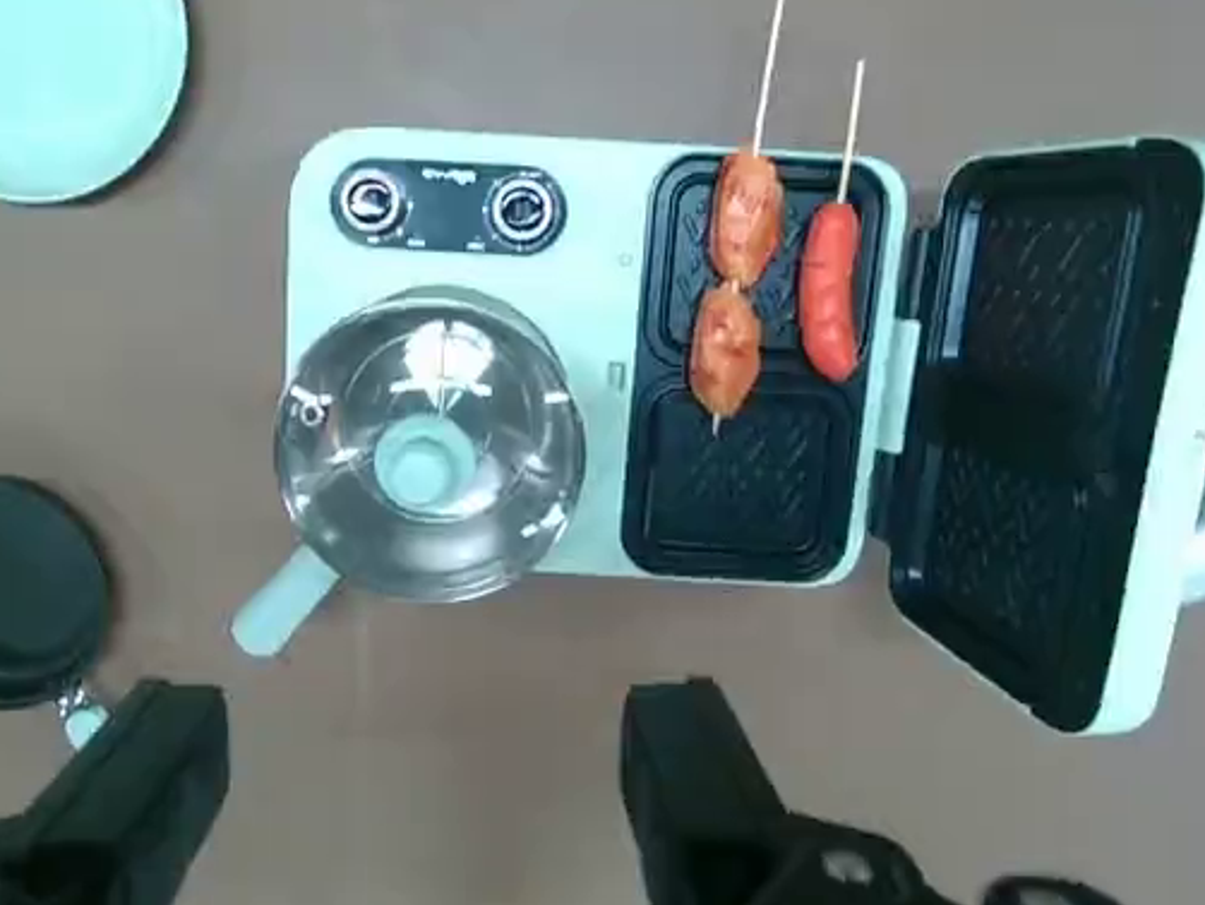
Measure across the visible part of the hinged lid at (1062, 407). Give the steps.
Actual size ≈ 25.6 cm
Edges: (1027, 704), (1093, 146)
Apparent size = √((1093 - 1027)² + (704 - 146)²) = 562 px
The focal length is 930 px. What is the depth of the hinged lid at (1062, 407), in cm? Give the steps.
Depth = focal length × actual size / apparent size = 930 × 25.6 / 562 = 42.4 cm
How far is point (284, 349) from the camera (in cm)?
60.8
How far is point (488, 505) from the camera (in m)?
0.473
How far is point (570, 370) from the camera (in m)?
0.552
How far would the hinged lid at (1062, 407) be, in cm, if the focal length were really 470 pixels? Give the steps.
Depth = focal length × actual size / apparent size = 470 × 25.6 / 562 = 21.4 cm
